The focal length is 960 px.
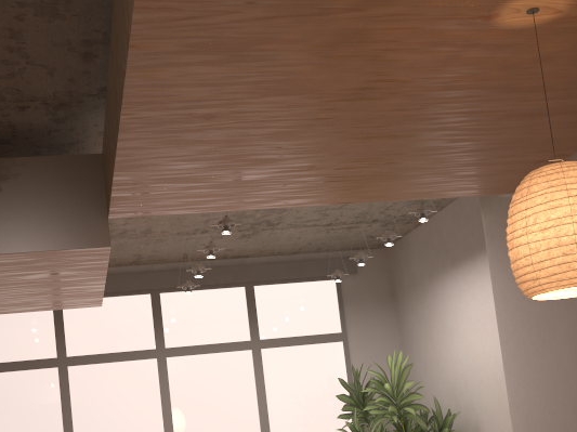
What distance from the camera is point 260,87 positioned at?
397cm

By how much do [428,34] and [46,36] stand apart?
1.96 m

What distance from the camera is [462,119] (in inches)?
185

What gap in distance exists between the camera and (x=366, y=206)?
8.74 meters

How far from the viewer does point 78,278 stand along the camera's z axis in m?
6.46

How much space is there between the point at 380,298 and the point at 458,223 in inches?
78.8

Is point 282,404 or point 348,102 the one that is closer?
point 348,102

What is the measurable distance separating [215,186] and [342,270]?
538 cm

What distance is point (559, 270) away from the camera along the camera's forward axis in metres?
3.18

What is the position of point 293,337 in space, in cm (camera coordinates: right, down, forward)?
(6, 131, 1027)

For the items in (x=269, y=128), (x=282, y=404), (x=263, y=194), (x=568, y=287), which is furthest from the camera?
(x=282, y=404)

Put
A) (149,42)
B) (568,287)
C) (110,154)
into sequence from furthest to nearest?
(110,154), (149,42), (568,287)

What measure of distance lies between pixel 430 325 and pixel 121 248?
10.4ft

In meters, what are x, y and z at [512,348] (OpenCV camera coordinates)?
(1.49, 0.88, 6.33)

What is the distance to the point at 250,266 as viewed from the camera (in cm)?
1033

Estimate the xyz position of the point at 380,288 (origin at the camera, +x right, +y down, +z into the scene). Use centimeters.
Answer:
(102, 81, 1063)

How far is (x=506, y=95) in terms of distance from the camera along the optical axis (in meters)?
4.43

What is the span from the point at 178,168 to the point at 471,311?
4.51 metres

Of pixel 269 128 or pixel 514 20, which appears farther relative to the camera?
pixel 269 128

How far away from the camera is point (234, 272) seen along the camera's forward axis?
404 inches

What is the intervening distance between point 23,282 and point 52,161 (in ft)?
3.49

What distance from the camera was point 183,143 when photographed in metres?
4.53

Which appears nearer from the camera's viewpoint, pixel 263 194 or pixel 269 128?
pixel 269 128
